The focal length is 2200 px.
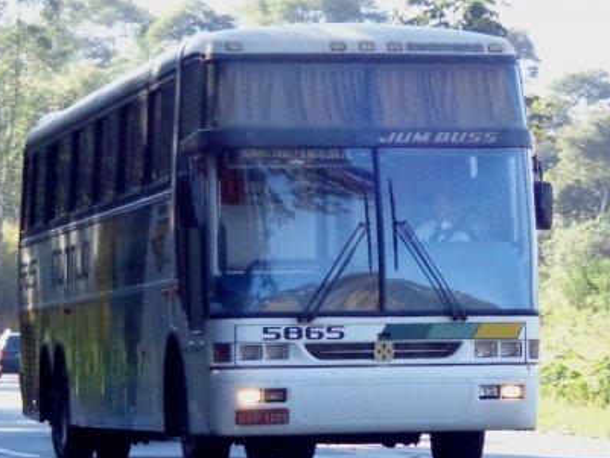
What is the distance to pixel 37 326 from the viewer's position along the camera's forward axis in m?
24.9

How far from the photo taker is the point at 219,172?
1715cm

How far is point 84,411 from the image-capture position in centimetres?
2206

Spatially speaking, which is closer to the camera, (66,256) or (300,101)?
(300,101)

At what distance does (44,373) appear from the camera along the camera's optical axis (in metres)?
24.3

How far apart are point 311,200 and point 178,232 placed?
1228mm

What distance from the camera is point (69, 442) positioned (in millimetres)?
22800

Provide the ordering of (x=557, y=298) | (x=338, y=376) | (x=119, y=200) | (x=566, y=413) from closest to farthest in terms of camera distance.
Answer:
(x=338, y=376) < (x=119, y=200) < (x=566, y=413) < (x=557, y=298)

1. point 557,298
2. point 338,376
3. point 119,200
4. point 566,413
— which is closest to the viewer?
point 338,376

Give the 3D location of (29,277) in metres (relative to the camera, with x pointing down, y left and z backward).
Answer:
(0.56, 3.18, -25.52)

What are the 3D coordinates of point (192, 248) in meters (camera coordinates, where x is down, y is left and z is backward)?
(0.16, 0.89, -17.34)

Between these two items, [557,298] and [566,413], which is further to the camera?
[557,298]

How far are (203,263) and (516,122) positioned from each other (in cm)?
277

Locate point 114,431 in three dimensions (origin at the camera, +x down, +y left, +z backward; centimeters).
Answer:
(196, 184, -2130)

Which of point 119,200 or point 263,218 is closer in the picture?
point 263,218

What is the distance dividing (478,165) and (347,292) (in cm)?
149

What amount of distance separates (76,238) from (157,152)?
3764 millimetres

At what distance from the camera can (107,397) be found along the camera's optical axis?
20978 mm

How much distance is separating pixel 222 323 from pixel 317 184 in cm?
132

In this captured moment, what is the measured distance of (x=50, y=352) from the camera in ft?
78.7

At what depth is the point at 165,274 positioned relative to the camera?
18452 mm

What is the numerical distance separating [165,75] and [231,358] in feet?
9.83

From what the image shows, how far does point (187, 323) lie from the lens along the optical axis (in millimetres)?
17569
